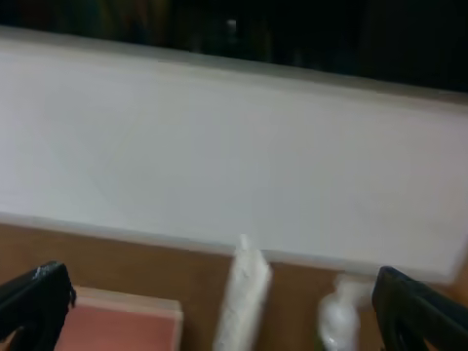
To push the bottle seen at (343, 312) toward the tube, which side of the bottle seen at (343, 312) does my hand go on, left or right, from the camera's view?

Right

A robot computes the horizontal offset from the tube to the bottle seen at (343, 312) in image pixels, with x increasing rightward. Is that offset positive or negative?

Positive

